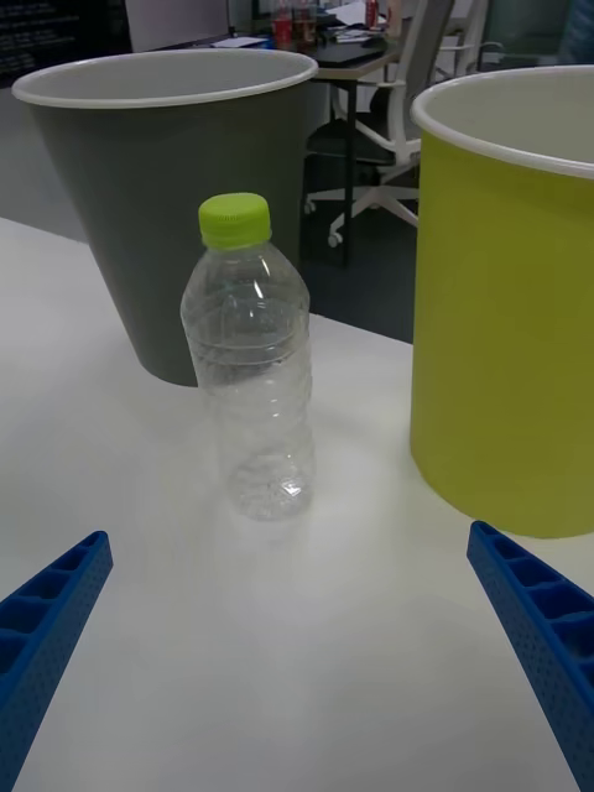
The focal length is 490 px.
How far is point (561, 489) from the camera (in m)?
0.273
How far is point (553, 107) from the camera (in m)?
0.291
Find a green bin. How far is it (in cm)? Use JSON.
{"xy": [506, 322], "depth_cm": 21.8}
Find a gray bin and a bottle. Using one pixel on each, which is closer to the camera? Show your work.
Gray bin: pixel (160, 186), depth ≈ 30.1 cm
Bottle: pixel (254, 371), depth ≈ 24.1 cm
Compare the depths: 24.1 < 30.1
Closer: bottle
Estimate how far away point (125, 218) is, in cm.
32.1
